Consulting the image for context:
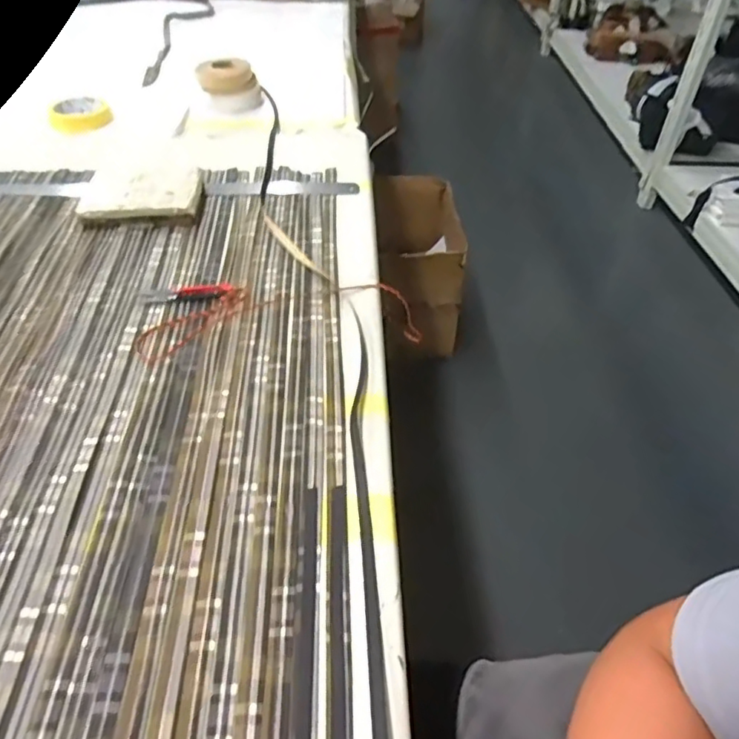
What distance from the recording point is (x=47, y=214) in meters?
0.743

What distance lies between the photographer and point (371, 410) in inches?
19.97

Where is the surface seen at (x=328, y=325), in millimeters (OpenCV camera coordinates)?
(-42, -45, 592)

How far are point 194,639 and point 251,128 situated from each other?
84.5cm

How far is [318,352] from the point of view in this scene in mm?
563

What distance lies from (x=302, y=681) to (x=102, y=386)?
0.322 m

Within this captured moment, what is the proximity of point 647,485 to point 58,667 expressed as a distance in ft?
5.397

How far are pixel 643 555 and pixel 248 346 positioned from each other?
4.583 ft

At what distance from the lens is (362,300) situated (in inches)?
23.93

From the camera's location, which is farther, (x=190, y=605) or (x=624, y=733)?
(x=190, y=605)

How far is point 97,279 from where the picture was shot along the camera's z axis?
2.139ft

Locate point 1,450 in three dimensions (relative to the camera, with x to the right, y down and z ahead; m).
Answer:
(-0.304, 0.067, 0.483)

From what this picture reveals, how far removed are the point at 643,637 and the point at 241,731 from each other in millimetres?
231

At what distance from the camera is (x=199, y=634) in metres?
0.377

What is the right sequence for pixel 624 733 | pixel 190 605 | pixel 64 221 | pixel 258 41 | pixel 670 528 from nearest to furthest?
1. pixel 624 733
2. pixel 190 605
3. pixel 64 221
4. pixel 258 41
5. pixel 670 528

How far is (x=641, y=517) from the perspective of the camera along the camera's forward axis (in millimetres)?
1622

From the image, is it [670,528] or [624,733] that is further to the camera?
[670,528]

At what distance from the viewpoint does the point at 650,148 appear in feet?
7.272

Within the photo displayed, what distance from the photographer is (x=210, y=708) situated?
1.135 ft

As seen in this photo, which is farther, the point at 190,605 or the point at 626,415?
the point at 626,415

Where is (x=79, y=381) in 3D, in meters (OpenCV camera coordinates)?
(-0.268, 0.011, 0.539)

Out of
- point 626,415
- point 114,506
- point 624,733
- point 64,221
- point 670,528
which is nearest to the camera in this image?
point 624,733

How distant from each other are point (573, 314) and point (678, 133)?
766 millimetres
